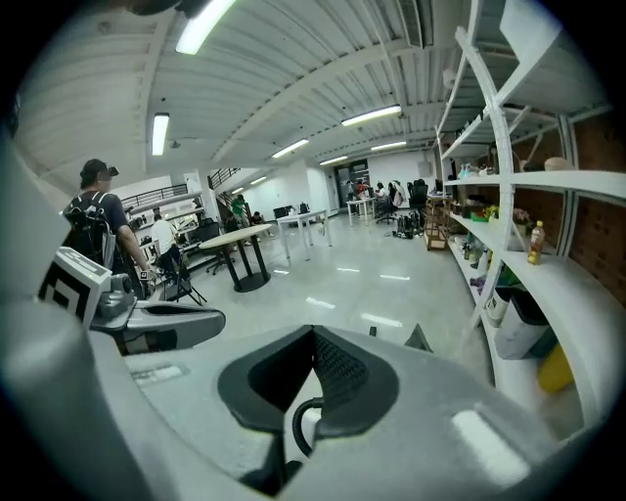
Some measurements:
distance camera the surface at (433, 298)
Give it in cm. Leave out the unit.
108.8
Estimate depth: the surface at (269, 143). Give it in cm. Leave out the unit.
339.2
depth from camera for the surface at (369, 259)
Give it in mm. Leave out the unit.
2077
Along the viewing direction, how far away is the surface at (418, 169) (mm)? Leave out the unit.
4734
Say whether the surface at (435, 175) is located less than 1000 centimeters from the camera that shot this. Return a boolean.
True
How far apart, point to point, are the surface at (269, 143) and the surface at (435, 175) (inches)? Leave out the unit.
241.9
